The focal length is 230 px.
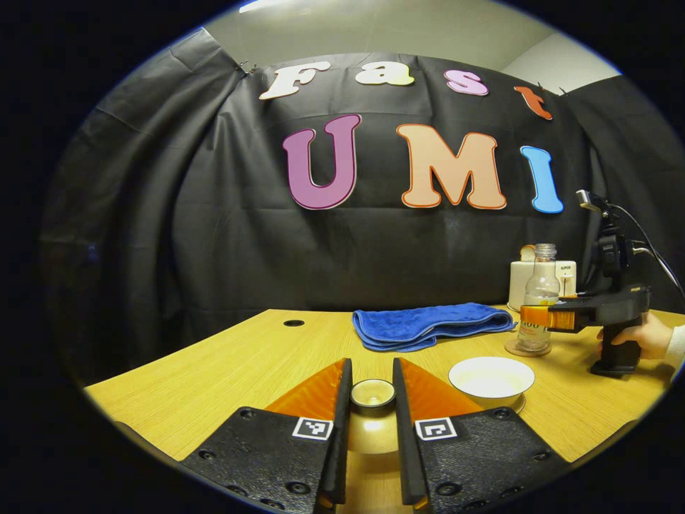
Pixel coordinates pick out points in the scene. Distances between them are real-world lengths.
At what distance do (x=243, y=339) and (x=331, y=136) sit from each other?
702mm

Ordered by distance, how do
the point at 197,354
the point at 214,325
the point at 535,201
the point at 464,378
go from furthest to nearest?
the point at 214,325 > the point at 535,201 > the point at 197,354 > the point at 464,378

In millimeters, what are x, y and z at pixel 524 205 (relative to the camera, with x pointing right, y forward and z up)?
(589, 557, 201)

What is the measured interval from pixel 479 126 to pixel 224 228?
3.169ft

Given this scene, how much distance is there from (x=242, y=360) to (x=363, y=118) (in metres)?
0.831

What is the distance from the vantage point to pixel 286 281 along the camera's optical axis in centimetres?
70.1

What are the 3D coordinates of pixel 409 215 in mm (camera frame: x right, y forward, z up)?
(192, 629, 136)

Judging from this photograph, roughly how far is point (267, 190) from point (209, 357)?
1.906 feet

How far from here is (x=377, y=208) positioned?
643mm

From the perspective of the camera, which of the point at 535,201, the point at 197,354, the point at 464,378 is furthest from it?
the point at 535,201

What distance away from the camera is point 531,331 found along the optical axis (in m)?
0.251

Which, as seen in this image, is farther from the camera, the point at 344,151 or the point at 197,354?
the point at 344,151

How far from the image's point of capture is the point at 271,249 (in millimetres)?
701

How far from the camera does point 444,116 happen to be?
0.600 m

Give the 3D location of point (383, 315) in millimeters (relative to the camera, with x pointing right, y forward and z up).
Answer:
(99, 538, -163)

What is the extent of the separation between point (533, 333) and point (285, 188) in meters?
0.761

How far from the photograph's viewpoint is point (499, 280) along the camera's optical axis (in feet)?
1.957

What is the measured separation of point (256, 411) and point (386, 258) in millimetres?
604

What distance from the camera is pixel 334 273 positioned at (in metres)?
0.677

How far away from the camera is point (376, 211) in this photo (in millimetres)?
644

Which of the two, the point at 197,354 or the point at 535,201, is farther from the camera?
the point at 535,201

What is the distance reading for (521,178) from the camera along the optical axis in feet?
1.815

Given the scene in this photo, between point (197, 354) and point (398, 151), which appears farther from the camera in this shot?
point (398, 151)
